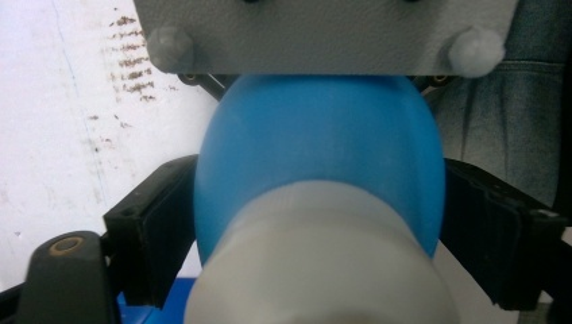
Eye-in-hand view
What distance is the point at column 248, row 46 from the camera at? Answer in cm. 6.8
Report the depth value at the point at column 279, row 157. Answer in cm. 7.2
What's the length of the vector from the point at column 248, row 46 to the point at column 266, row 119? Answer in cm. 1.8
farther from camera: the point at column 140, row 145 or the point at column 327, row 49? point at column 140, row 145
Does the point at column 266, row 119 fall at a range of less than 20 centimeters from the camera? Yes.
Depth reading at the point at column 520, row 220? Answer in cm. 6.7
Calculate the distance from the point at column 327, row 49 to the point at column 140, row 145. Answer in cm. 26.1
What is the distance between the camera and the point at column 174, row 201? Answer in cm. 8.4
